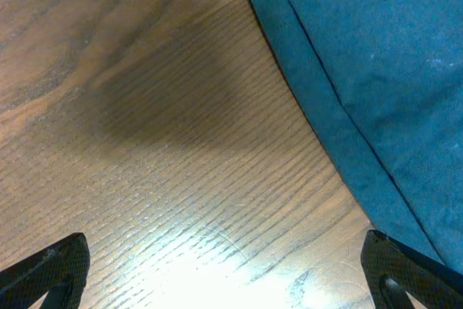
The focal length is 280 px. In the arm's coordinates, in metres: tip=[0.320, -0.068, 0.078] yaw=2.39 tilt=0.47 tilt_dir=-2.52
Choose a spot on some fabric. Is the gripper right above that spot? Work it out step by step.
Fabric: at (390, 63)
Going straight down, the gripper lands at: (210, 211)
Gap right in the image ~ 0.117 m
Gap up in the image ~ 0.097 m
Image right, in the arm's axes = (cos(yaw), sin(yaw)) = (cos(2.39), sin(2.39)) = (-0.731, 0.683)
Image up, in the arm's axes = (-sin(yaw), cos(yaw)) = (-0.683, -0.731)
Move = gap right * image right + gap up * image up = 0.117 * (-0.731, 0.683) + 0.097 * (-0.683, -0.731) = (-0.152, 0.009) m
Target = tip + move = (0.320, -0.068) + (-0.152, 0.009) = (0.168, -0.059) m
Distance to move = sqrt((-0.152)**2 + 0.009**2) = 0.152 m
Lined up (within 0.02 m)? 0.152 >= 0.02, so no
